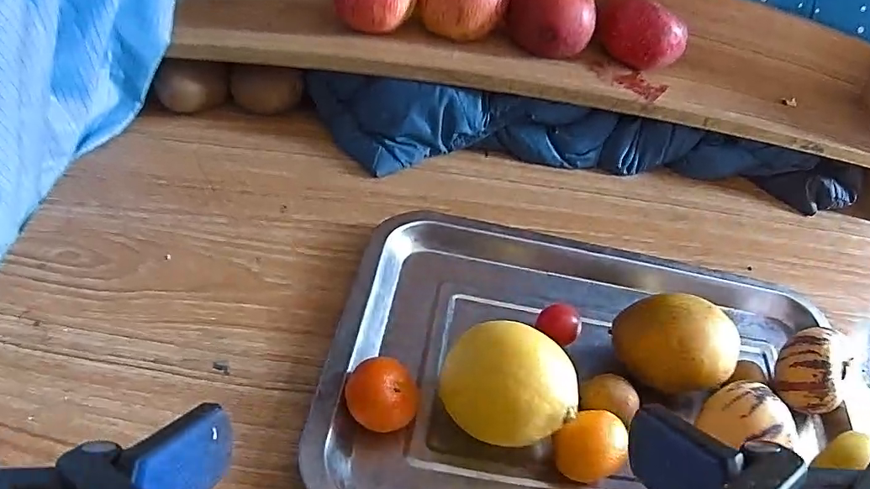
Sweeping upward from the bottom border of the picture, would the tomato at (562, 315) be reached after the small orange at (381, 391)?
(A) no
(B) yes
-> (B)
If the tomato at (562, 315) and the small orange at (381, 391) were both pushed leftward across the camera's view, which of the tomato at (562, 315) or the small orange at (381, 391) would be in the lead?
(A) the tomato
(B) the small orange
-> (B)
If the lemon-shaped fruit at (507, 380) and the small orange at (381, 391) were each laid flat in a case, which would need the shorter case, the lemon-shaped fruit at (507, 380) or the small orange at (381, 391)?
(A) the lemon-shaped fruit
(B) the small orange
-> (B)
